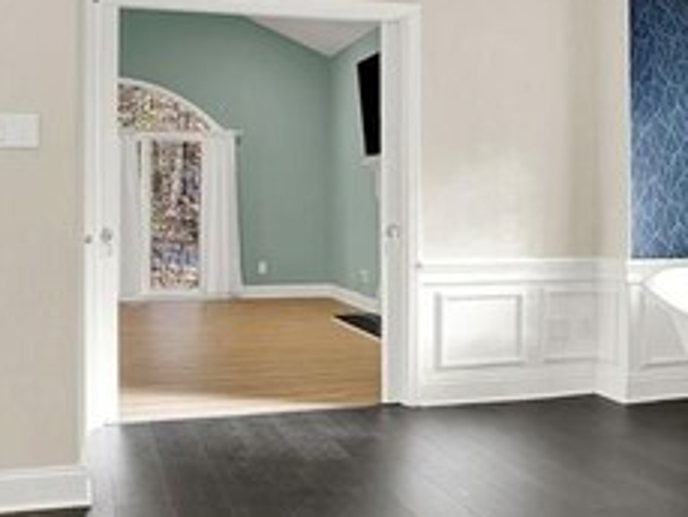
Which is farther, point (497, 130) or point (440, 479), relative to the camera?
point (497, 130)

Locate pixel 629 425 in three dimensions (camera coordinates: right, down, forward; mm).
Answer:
(1311, 759, 4430)

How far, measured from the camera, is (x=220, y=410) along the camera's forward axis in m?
4.97

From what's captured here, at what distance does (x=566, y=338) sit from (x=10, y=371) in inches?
112

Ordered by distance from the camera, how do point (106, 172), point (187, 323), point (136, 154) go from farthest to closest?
1. point (136, 154)
2. point (187, 323)
3. point (106, 172)

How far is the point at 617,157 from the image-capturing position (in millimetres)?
4950

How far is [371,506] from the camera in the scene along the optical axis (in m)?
3.35

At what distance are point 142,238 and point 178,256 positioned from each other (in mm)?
433

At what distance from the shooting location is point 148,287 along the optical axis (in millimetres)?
10952

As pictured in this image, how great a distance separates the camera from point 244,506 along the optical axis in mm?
3389

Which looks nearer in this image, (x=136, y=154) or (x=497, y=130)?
(x=497, y=130)

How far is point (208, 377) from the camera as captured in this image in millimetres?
5908

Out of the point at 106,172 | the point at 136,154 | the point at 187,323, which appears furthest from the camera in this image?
the point at 136,154

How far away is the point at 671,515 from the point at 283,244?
8037mm

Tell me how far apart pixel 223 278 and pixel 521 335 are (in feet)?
20.3

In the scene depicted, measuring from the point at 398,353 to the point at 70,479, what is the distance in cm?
201

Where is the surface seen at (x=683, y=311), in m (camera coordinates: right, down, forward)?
(1.41, 0.22, 3.96)

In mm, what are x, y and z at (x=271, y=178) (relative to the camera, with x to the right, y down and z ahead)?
(-764, -887, 10868)

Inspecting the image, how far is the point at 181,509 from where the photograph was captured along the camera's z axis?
133 inches

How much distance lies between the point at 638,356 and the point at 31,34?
3229mm

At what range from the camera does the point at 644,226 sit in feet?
16.2

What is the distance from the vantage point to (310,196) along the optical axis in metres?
11.0

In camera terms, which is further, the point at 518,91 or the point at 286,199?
the point at 286,199
